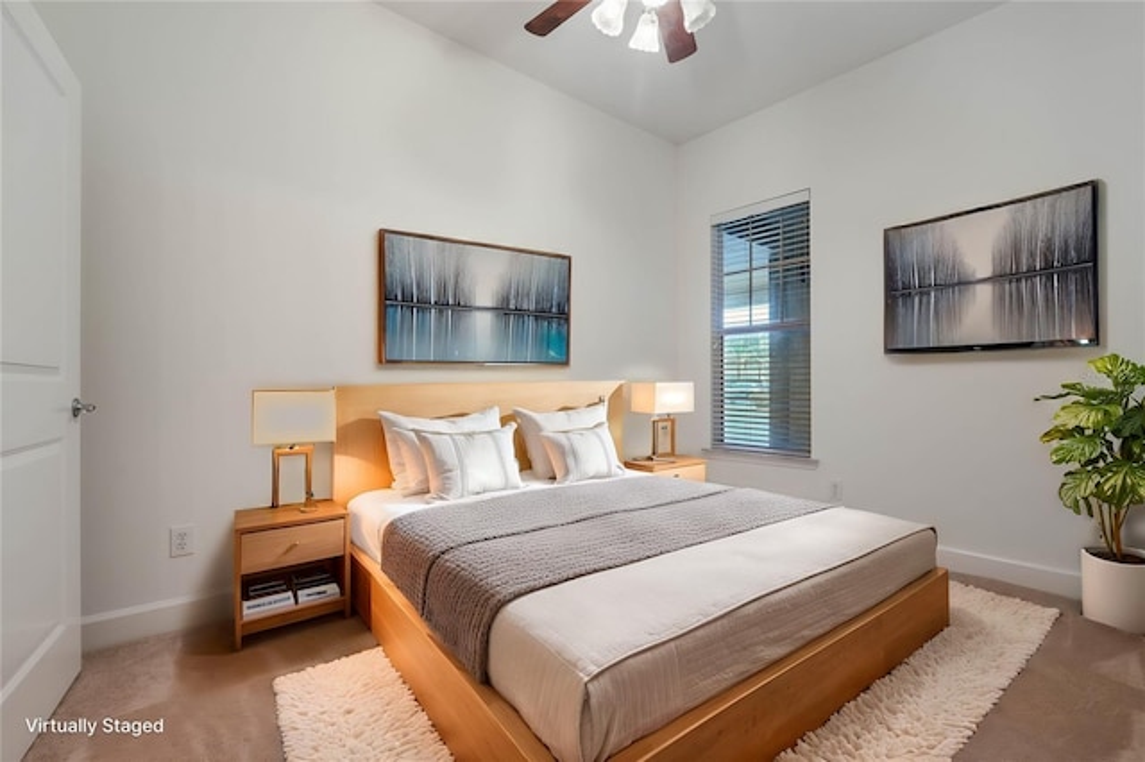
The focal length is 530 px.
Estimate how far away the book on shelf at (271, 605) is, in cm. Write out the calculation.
Edges: (242, 611), (294, 599)
Real size ~ 22.9 cm
Size in pixels = sqrt((294 - 242)**2 + (611 - 599)**2) = 53 px
Distance from the camera = focal length * real size / size in pixels = 530 * 22.9 / 53 = 229.0 cm
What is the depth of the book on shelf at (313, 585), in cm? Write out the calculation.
Edges: (294, 591), (338, 583)
Real size ~ 20.6 cm
Size in pixels = sqrt((338 - 294)**2 + (591 - 583)**2) = 45 px
Distance from the camera = focal length * real size / size in pixels = 530 * 20.6 / 45 = 242.6 cm
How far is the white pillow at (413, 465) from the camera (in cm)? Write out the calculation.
Edges: (407, 429), (414, 495)
Real size ~ 32.4 cm
Size in pixels = sqrt((414 - 407)**2 + (495 - 429)**2) = 66 px
Distance from the camera = focal length * real size / size in pixels = 530 * 32.4 / 66 = 260.2 cm
